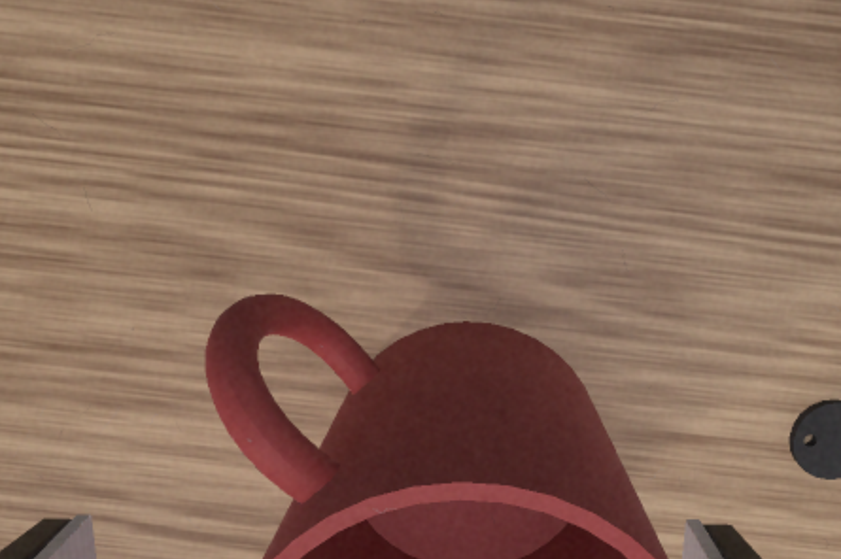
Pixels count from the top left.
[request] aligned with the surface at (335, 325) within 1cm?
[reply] No.
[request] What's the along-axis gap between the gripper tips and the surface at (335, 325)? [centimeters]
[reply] 8.6
